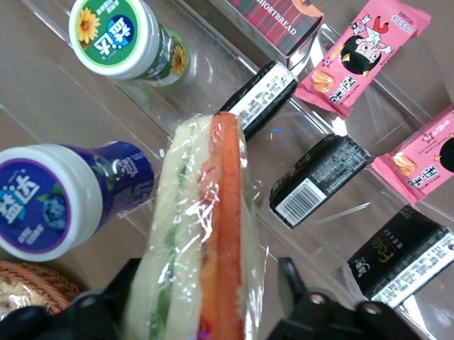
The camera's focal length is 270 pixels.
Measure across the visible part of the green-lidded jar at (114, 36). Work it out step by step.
True size ≈ 9.2 cm
Edges: (69, 28), (186, 50)
Size in pixels = √((186 − 69)² + (50 − 28)²) = 119 px
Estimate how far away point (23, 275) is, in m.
0.35
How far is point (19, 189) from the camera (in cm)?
12.2
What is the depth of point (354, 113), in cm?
31.0
